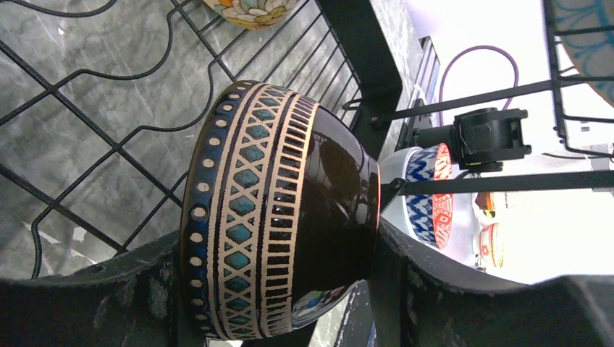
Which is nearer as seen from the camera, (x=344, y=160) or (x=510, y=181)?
(x=344, y=160)

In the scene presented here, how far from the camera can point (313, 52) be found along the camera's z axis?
0.326 m

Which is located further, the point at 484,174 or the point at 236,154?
the point at 484,174

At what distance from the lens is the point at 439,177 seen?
0.326m

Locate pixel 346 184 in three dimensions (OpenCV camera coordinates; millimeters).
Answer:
(14, 3, 107)

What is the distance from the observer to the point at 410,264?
0.081 metres

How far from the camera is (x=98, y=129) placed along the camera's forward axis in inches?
6.08

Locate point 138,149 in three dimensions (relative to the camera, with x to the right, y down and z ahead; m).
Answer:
(-0.100, -0.016, 0.186)

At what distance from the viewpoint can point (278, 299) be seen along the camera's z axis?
97mm

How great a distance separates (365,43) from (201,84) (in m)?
0.181

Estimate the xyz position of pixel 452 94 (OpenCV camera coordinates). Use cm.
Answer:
(34.7, -19.2, 73.4)

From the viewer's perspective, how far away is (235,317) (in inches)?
3.81

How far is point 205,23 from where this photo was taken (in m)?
0.229

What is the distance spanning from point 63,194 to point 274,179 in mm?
130

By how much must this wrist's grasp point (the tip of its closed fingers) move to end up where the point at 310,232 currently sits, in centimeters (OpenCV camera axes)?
(0.8, 0.0, -5.3)

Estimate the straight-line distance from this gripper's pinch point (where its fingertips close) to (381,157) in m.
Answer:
0.309

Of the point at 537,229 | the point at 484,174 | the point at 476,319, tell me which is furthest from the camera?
the point at 537,229

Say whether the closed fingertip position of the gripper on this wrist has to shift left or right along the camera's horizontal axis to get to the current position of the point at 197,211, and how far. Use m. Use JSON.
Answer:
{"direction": "left", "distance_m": 0.025}

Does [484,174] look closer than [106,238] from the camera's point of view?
No

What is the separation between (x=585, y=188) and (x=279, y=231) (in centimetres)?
17.5

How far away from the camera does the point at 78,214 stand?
15.9 cm

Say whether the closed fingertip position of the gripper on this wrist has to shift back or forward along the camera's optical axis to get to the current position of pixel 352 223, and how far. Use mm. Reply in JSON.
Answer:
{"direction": "back", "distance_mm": 42}

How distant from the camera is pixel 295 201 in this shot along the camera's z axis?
9.3cm

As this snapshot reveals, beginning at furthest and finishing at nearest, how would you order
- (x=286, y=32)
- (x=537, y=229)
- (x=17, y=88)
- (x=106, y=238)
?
(x=537, y=229) > (x=286, y=32) > (x=106, y=238) > (x=17, y=88)

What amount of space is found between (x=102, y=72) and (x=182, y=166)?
7.0 cm

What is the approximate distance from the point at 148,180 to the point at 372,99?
0.252m
